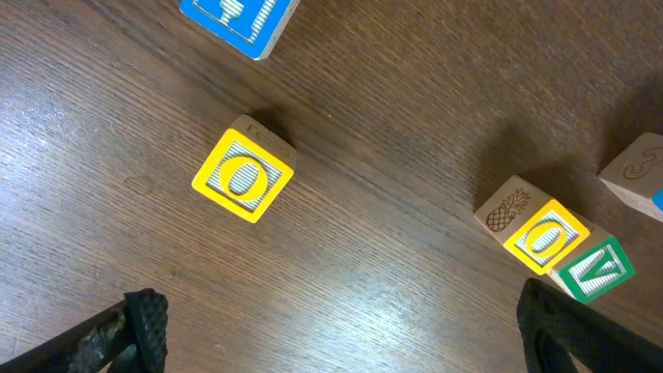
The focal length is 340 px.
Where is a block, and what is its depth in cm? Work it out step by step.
Position in the image: (244, 174)
Opposite edges: (214, 147), (279, 192)
Size in pixels = sqrt((279 - 214)^2 + (192 - 147)^2) = 79 px
True size ≈ 3.0 cm
Distance = focal length * true size / size in pixels = 340 * 3.0 / 79 = 12.9 cm
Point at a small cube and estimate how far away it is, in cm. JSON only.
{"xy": [595, 268], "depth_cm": 16.0}
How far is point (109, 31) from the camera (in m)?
0.14
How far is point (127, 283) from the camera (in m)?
0.18
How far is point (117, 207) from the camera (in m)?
0.17
